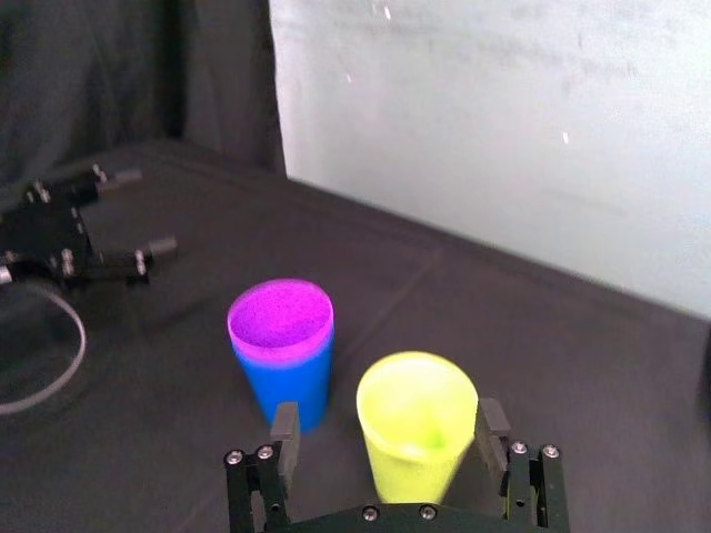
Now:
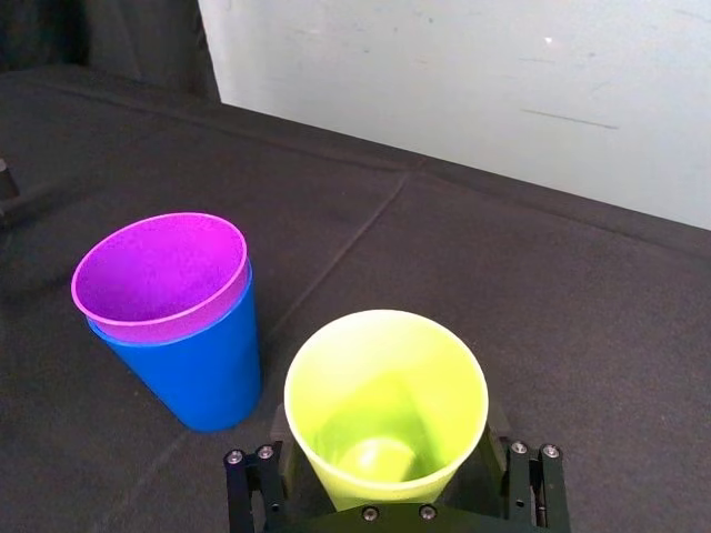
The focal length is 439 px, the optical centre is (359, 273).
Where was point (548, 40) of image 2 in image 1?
[565, 136]
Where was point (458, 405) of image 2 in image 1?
[461, 417]
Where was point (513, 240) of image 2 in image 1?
[521, 307]
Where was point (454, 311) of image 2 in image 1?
[470, 359]
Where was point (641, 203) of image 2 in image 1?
[651, 276]
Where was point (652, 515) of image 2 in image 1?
[601, 514]
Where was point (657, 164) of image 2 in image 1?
[663, 244]
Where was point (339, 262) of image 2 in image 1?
[384, 317]
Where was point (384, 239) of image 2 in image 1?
[420, 300]
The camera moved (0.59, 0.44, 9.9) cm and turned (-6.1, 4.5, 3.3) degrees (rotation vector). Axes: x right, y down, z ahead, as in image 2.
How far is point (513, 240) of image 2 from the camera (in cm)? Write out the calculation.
Match in image 1: (521, 307)
Lens distortion: small
With the camera's turn undone = (521, 307) rotated by (6.1, -4.5, -3.3) degrees = (483, 252)
Shift in x = 483 - 513 = -30 px
Pixels from centre = 483 - 359 = 124 px
Depth = (focal length × move right - pixels from centre × move ahead) / shift = (439 × 0.59 - 124 × 9.9) / (-30) = (259.01 - 1227.6) / (-30) = -968.59 / (-30) = 32.3 cm
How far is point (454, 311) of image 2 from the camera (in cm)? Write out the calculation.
Match in image 1: (470, 359)
Lens distortion: small
With the camera's turn undone = (470, 359) rotated by (6.1, -4.5, -3.3) degrees = (436, 305)
Shift in x = 436 - 454 = -18 px
Pixels from centre = 436 - 359 = 77 px
Depth = (focal length × move right - pixels from centre × move ahead) / shift = (439 × 0.59 - 77 × 9.9) / (-18) = (259.01 - 762.3) / (-18) = -503.29 / (-18) = 28.0 cm
